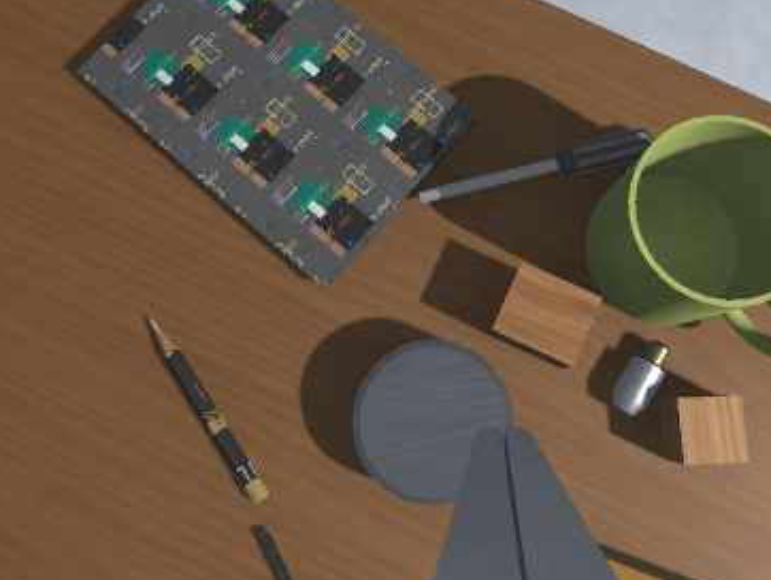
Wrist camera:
1. how far from the plug at [640, 378] are the gripper tips right now
13 inches
2. If the hand keeps moving straight where it points, how far until the fingertips are level with the pencil at [211, 419]?
9 inches
3. How far do I shift left or right to line up with the pencil at [211, 419]?
5 inches to the left
